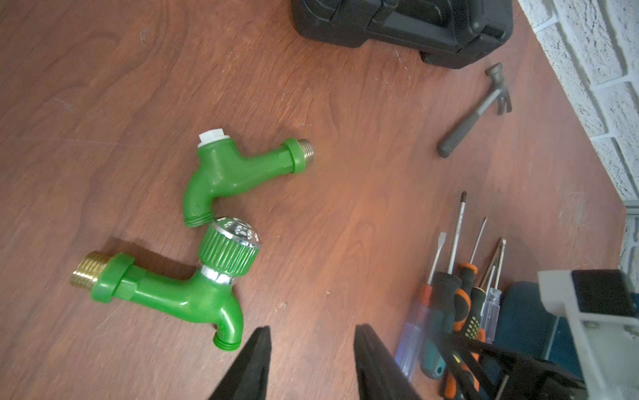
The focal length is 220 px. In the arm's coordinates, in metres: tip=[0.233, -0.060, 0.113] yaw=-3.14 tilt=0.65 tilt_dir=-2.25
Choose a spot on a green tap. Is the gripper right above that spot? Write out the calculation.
Green tap: pixel (227, 174)
Where the gripper would land: (261, 267)
Offset right in the picture ~ -0.030 m
Offset up in the picture ~ 0.071 m
Picture right, in the arm's axes = (cos(yaw), sin(yaw)) = (cos(-3.14), sin(-3.14)) = (-1.000, -0.002)
Picture up, in the arm's axes = (-sin(yaw), cos(yaw)) = (0.002, -1.000)
Move = offset right * picture right + offset up * picture up = -0.030 * (-1.000, -0.002) + 0.071 * (0.002, -1.000) = (0.030, -0.071) m
Goal = tip + move = (0.233, -0.060) + (0.030, -0.071) = (0.263, -0.131) m
Distance to move = sqrt(0.030**2 + (-0.071)**2) = 0.077 m
Lined up (within 0.02 m)? 0.077 >= 0.02, so no
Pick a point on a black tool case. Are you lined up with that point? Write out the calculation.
Black tool case: pixel (456, 31)
Where the gripper would land: (261, 267)
Offset right in the picture ~ 0.182 m
Offset up in the picture ~ 0.215 m
Picture right, in the arm's axes = (cos(yaw), sin(yaw)) = (cos(-3.14), sin(-3.14)) = (-1.000, -0.002)
Picture up, in the arm's axes = (-sin(yaw), cos(yaw)) = (0.002, -1.000)
Move = offset right * picture right + offset up * picture up = 0.182 * (-1.000, -0.002) + 0.215 * (0.002, -1.000) = (-0.182, -0.215) m
Goal = tip + move = (0.233, -0.060) + (-0.182, -0.215) = (0.051, -0.275) m
Distance to move = sqrt((-0.182)**2 + (-0.215)**2) = 0.282 m
Lined up (within 0.02 m)? 0.282 >= 0.02, so no
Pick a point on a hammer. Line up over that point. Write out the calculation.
Hammer: pixel (500, 95)
Where the gripper would land: (261, 267)
Offset right in the picture ~ 0.348 m
Offset up in the picture ~ 0.204 m
Picture right, in the arm's axes = (cos(yaw), sin(yaw)) = (cos(-3.14), sin(-3.14)) = (-1.000, -0.002)
Picture up, in the arm's axes = (-sin(yaw), cos(yaw)) = (0.002, -1.000)
Move = offset right * picture right + offset up * picture up = 0.348 * (-1.000, -0.002) + 0.204 * (0.002, -1.000) = (-0.348, -0.205) m
Goal = tip + move = (0.233, -0.060) + (-0.348, -0.205) = (-0.115, -0.265) m
Distance to move = sqrt((-0.348)**2 + (-0.205)**2) = 0.404 m
Lined up already (within 0.02 m)? 0.404 >= 0.02, so no
